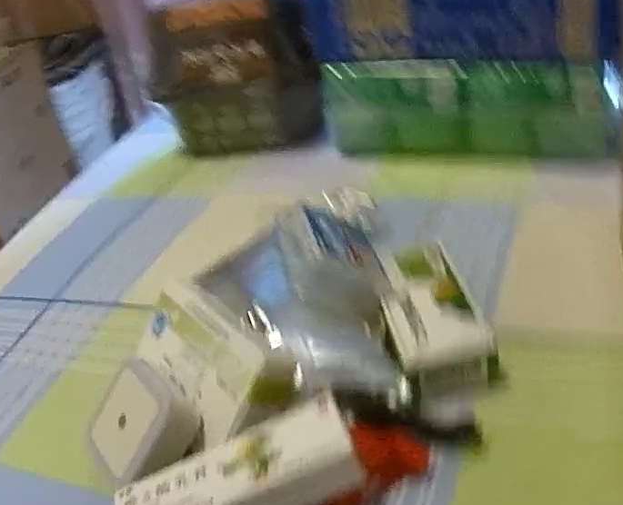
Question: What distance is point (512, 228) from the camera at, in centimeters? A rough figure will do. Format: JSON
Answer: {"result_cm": 53}

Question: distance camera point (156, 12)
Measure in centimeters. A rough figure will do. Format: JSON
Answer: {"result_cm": 67}

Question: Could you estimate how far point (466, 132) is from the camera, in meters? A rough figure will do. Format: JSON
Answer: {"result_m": 0.62}

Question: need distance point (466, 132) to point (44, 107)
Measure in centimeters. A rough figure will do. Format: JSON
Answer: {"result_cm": 118}

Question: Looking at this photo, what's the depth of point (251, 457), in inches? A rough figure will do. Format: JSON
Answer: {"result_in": 12}

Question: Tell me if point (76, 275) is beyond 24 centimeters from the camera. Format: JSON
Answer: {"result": true}

